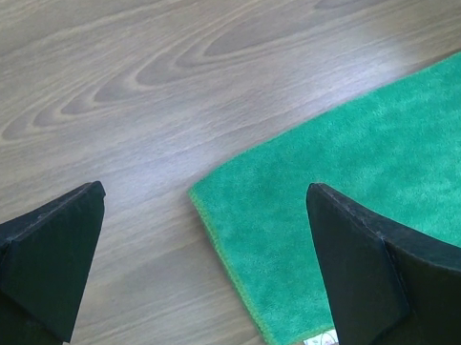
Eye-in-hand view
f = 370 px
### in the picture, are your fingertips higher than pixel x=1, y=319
Yes

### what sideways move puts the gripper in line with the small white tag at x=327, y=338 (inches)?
Right: 3.4 inches

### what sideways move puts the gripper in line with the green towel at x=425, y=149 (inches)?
Right: 6.4 inches

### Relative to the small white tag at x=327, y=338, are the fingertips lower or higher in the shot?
Higher

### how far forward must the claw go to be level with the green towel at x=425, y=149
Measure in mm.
Around 96 millimetres

